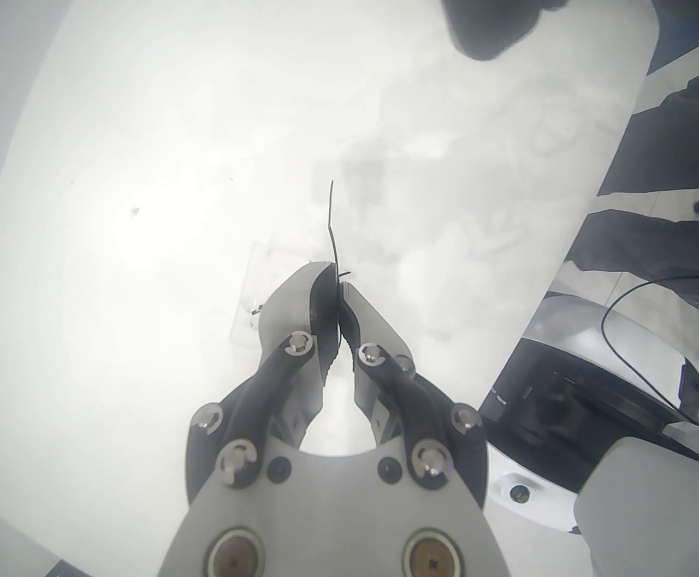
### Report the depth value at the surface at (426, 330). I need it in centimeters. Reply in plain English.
Measured from the camera, the surface at (426, 330) is 26.7 centimeters away.

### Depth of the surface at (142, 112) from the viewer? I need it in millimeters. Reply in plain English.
The surface at (142, 112) appears at a camera distance of 249 millimeters.

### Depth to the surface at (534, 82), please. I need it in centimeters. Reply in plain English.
In camera coordinates, the surface at (534, 82) has a depth of 23.8 centimeters.

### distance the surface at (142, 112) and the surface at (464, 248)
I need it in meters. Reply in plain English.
The estimated distance from the surface at (464, 248) to the surface at (142, 112) is 0.352 meters.

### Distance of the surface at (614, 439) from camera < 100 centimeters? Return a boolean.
true

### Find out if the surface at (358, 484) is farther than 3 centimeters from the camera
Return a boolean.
true

